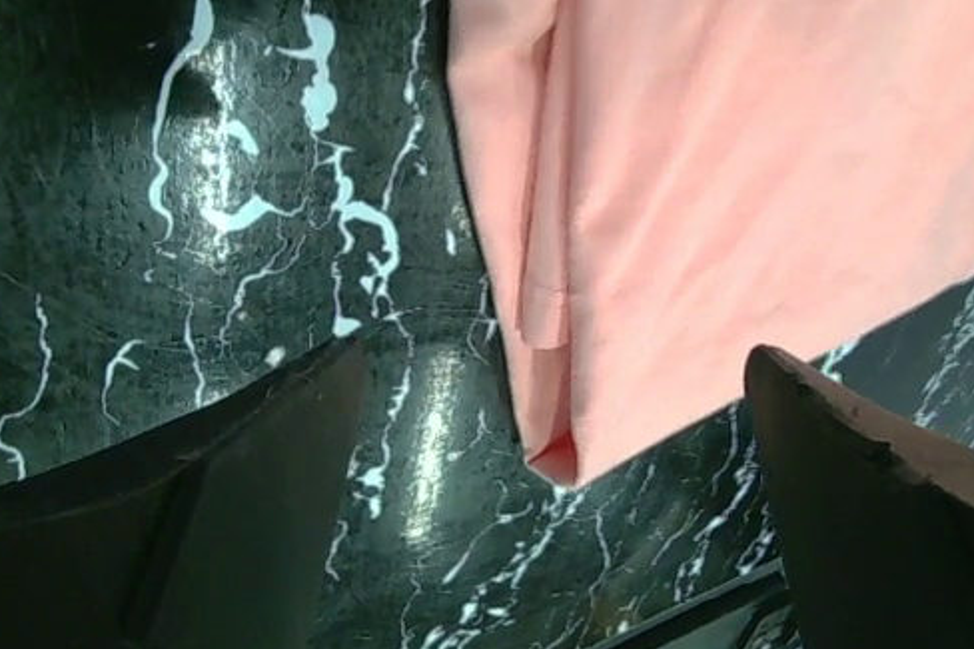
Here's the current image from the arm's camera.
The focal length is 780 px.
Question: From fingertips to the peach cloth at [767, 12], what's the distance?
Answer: 11.9 cm.

